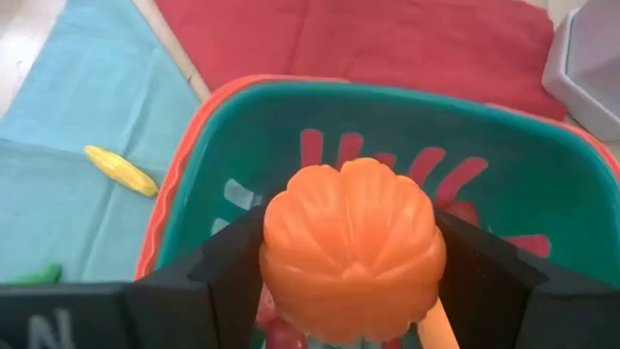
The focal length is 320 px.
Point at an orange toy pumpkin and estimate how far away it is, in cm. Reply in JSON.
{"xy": [346, 249], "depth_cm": 7.4}
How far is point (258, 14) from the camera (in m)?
0.294
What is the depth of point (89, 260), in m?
0.231
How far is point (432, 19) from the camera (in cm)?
29.3
